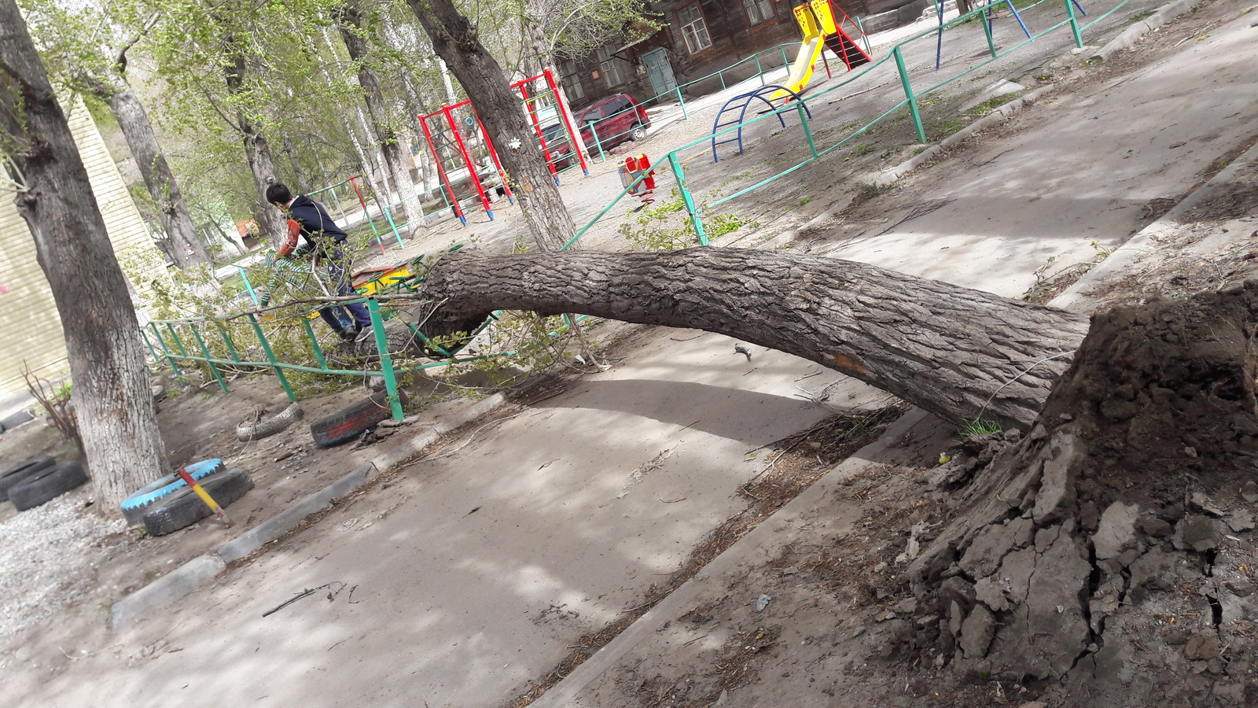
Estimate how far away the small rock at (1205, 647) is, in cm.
174.6
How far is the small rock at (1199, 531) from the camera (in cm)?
189.9
